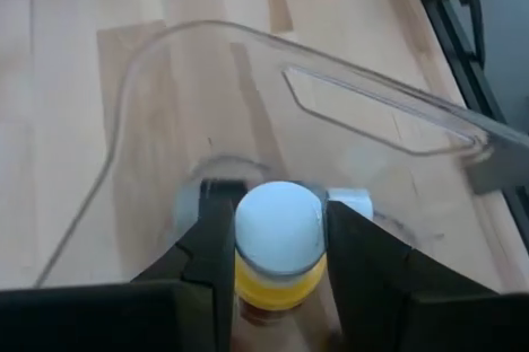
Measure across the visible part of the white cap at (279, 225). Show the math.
True span ~ 2.6 cm
Edge pixels: (279, 182), (279, 274)
Apparent span = 274 - 182 = 92 px
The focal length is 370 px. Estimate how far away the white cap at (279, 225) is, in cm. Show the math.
Distance = focal length * true span / apparent span = 370 * 2.6 / 92 = 10.5 cm
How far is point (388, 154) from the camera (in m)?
0.23
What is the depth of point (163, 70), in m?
0.24
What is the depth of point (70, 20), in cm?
25.1
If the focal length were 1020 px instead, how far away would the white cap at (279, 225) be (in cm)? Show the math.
Distance = focal length * true span / apparent span = 1020 * 2.6 / 92 = 28.8 cm
